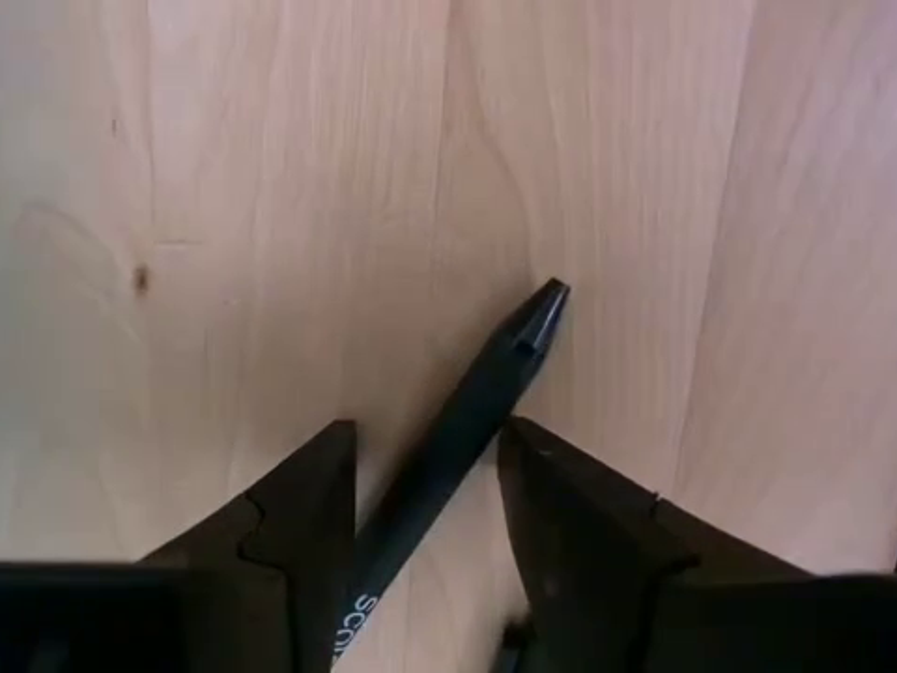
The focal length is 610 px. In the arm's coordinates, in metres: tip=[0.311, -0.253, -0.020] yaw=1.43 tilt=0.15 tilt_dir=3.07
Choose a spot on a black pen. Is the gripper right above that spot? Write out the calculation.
Black pen: pixel (477, 408)
Where the gripper would land: (429, 447)
Offset right in the picture ≈ 0.006 m
Offset up in the picture ≈ 0.012 m
Picture right, in the arm's axes = (cos(yaw), sin(yaw)) = (cos(1.43), sin(1.43)) = (0.140, 0.990)
Picture up, in the arm's axes = (-sin(yaw), cos(yaw)) = (-0.990, 0.140)
Move = offset right × picture right + offset up × picture up = 0.006 × (0.140, 0.990) + 0.012 × (-0.990, 0.140) = (-0.011, 0.008) m
Goal = tip + move = (0.311, -0.253) + (-0.011, 0.008) = (0.300, -0.245) m
Length of the move = √((-0.011)² + 0.008²) = 0.014 m
Lined up (within 0.02 m)? 0.014 < 0.02, so yes
